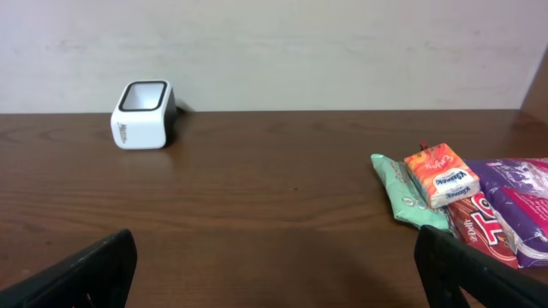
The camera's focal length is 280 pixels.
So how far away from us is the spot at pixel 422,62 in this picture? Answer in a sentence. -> Measured from the camera, the spot at pixel 422,62 is 57.8 cm away.
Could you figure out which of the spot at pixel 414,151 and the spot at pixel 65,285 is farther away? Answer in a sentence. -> Of the two, the spot at pixel 414,151 and the spot at pixel 65,285, the farther is the spot at pixel 414,151.
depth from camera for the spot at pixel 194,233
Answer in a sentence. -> In this image, the depth of the spot at pixel 194,233 is roughly 32.2 cm.
